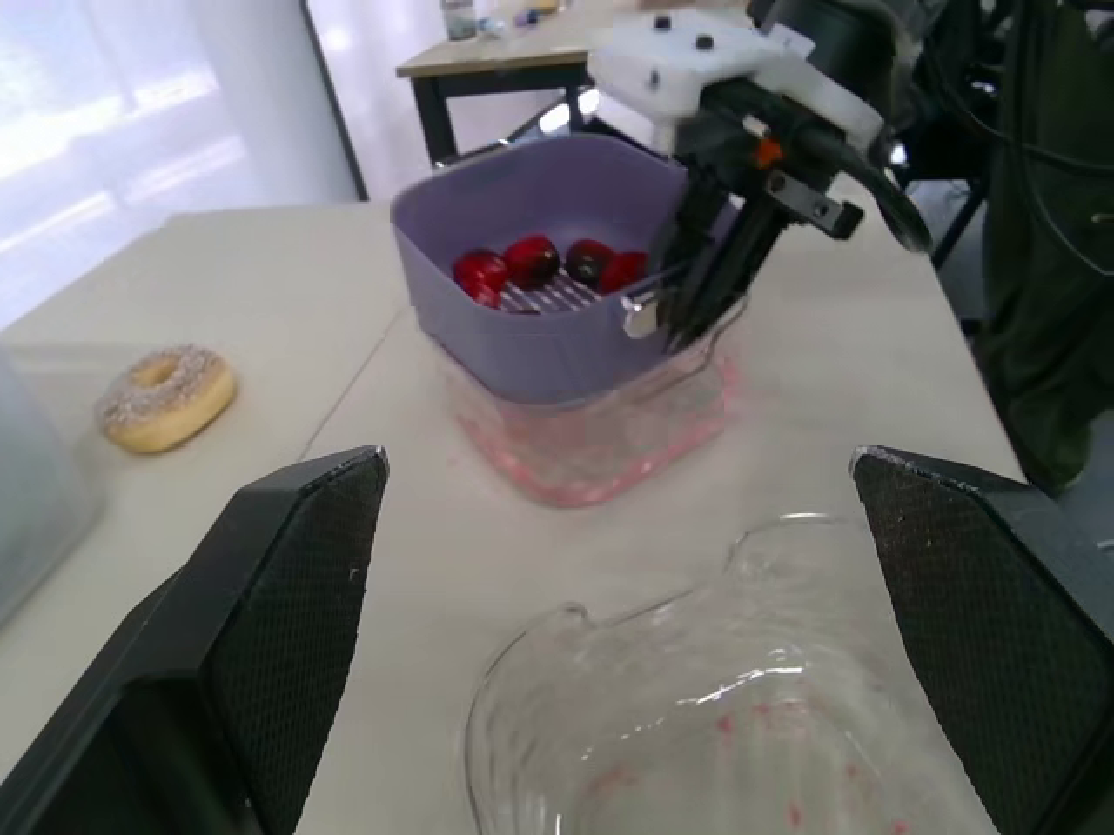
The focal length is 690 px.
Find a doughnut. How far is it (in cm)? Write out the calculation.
Pixel: (180, 387)
Edge pixels: (111, 440), (219, 358)
Span in the image = sqrt((219 - 111)^2 + (440 - 358)^2) = 136 px
Actual span ≈ 8.2 cm
Depth = focal length * actual span / span in the image = 690 * 8.2 / 136 = 41.6 cm
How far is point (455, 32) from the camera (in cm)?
132.2
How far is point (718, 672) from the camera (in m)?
0.263
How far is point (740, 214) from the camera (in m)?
0.257
